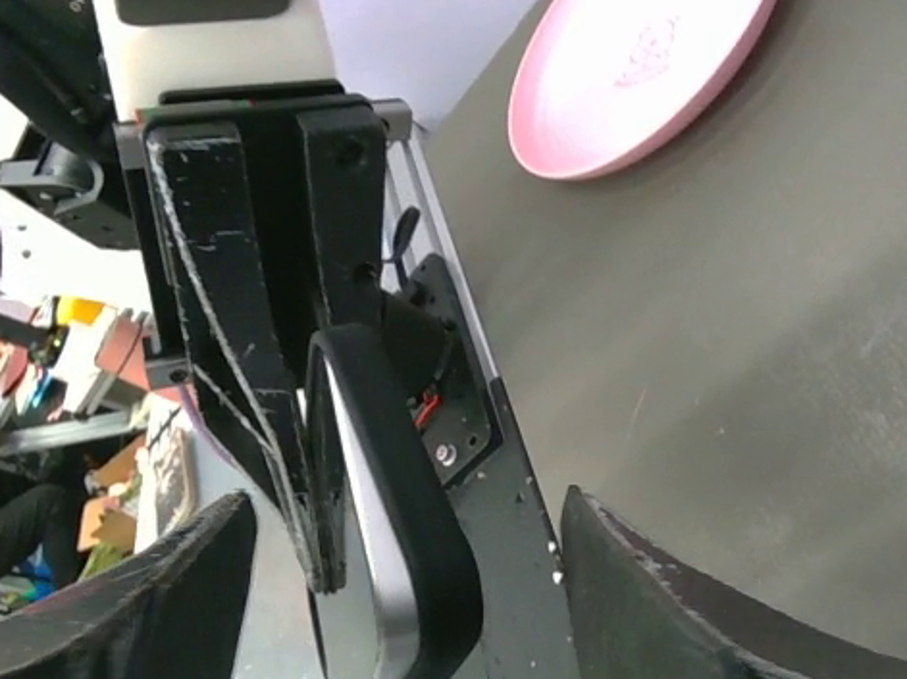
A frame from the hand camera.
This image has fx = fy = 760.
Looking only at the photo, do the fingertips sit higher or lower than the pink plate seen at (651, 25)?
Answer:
The fingertips are lower in the photo.
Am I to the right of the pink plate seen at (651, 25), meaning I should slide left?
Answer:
No.
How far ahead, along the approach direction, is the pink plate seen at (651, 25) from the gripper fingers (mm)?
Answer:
It's 398 millimetres.
